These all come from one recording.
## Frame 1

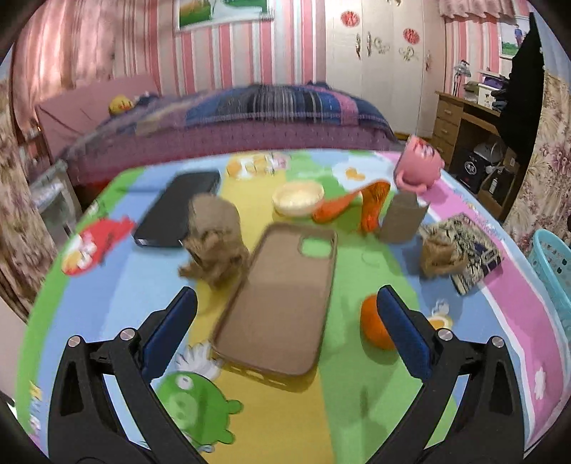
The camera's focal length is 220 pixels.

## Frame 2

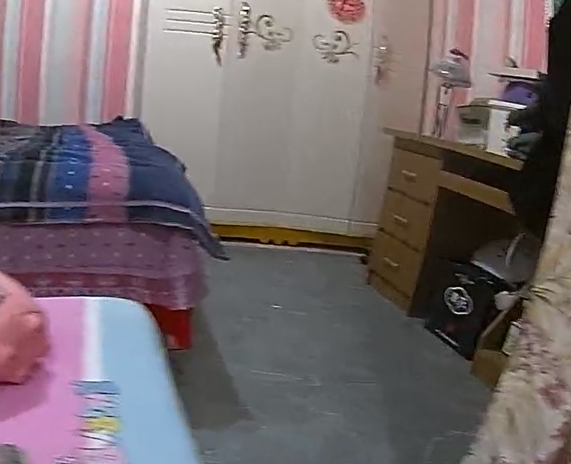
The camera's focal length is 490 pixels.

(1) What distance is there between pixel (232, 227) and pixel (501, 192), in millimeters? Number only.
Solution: 1449
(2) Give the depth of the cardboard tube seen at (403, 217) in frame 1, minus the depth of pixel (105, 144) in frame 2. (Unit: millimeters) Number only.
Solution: -1270
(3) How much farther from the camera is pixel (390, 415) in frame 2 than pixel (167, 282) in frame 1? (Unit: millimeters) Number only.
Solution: 1085
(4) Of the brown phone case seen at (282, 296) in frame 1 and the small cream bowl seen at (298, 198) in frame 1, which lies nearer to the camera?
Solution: brown phone case
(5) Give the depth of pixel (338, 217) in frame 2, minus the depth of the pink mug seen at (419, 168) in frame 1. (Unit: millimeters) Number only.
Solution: 2522
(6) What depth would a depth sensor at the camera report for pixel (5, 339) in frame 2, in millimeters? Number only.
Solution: 290
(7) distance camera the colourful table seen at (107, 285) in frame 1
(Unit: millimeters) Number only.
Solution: 172
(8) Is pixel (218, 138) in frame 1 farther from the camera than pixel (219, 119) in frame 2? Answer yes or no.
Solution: No
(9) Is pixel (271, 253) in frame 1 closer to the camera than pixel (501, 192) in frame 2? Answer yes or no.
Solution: Yes
